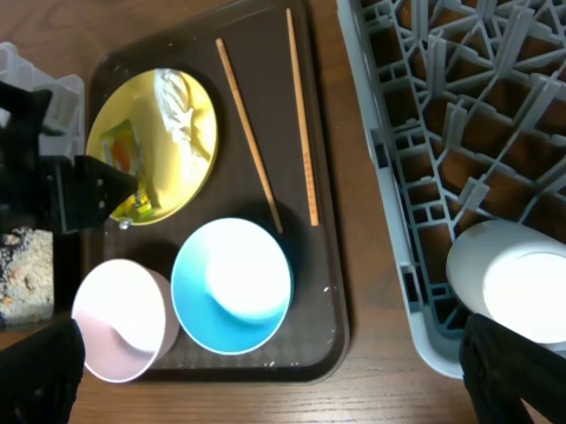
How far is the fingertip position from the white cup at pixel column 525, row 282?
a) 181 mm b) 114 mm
a
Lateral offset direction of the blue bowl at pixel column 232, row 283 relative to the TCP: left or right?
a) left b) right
a
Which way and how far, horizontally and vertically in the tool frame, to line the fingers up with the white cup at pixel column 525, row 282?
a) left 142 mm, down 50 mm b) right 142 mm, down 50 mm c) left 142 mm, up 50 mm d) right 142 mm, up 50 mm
b
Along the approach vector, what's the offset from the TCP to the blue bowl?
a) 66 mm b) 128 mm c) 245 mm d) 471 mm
c
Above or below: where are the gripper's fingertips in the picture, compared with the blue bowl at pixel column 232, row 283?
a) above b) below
b
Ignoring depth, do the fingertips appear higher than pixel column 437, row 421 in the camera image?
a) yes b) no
a
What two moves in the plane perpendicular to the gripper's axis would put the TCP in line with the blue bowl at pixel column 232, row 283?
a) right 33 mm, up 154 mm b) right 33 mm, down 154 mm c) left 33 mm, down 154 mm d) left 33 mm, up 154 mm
c
